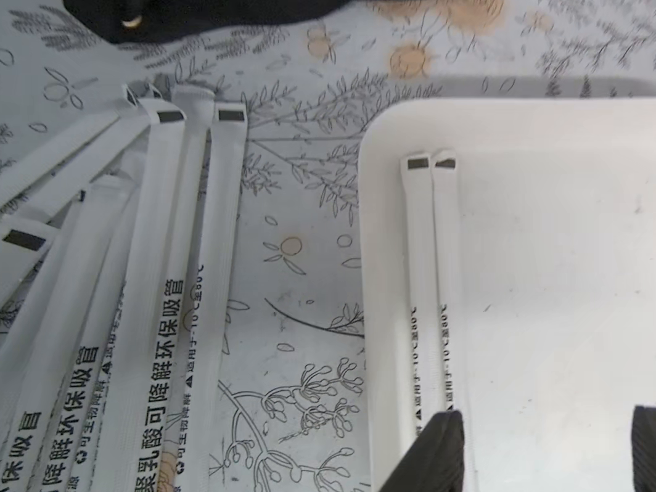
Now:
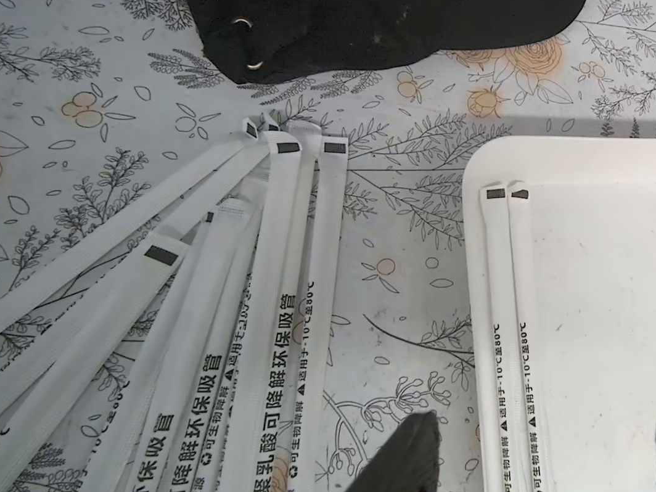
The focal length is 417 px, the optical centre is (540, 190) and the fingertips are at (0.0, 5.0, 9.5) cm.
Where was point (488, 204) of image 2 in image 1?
[409, 175]
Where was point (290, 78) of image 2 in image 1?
[178, 37]
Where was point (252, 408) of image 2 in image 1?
[132, 403]
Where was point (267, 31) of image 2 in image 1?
out of view
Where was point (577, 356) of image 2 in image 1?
[506, 339]
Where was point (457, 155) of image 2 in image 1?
[374, 121]
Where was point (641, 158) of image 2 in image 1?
[587, 121]
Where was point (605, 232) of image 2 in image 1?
[543, 204]
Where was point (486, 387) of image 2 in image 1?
[401, 374]
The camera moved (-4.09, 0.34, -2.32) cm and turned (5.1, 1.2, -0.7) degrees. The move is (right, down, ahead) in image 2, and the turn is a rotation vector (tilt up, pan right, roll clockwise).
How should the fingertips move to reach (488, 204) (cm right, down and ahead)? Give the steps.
In image 1: (409, 175)
Lens distortion: small
Corrected for the turn = (409, 175) rotated by (-5.1, -1.2, 0.7) degrees = (399, 211)
Disparity in x = 399 - 488 = -89 px
Pixels from centre = 399 - 540 = -141 px
Depth = (focal length × move right - pixels from centre × move ahead) / disparity = (417 × (-4.09) - (-141) × (-2.32)) / (-89) = (-1705.53 - 327.12) / (-89) = -2032.65 / (-89) = 22.8 cm
Right of the camera = (x - centre x) × depth / focal length = (488 - 540) × 22.8 / 417 = -2.8 cm
Down from the camera = (y - centre y) × depth / focal length = (204 - 190) × 22.8 / 417 = 0.8 cm
Offset = (right, down, depth) - fingertips = (-2.8, 0.8, 22.8) - (0.0, 5.0, 9.5) = (-2.8, -4.2, 13.3) cm
Between the fingers? no
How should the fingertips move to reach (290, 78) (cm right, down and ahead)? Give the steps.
In image 1: (178, 37)
Lens distortion: small
Corrected for the turn = (178, 37) rotated by (-5.1, -1.2, 0.7) degrees = (175, 71)
Disparity in x = 175 - 290 = -115 px
Pixels from centre = 175 - 540 = -365 px
Depth = (focal length × move right - pixels from centre × move ahead) / disparity = (417 × (-4.09) - (-365) × (-2.32)) / (-115) = (-1705.53 - 846.8) / (-115) = -2552.33 / (-115) = 22.2 cm
Right of the camera ≈ -13.3 cm
Down from the camera ≈ -5.6 cm
Offset = (right, down, depth) - fingertips = (-13.3, -5.6, 22.2) - (0.0, 5.0, 9.5) = (-13.3, -10.6, 12.7) cm
Between the fingers? no
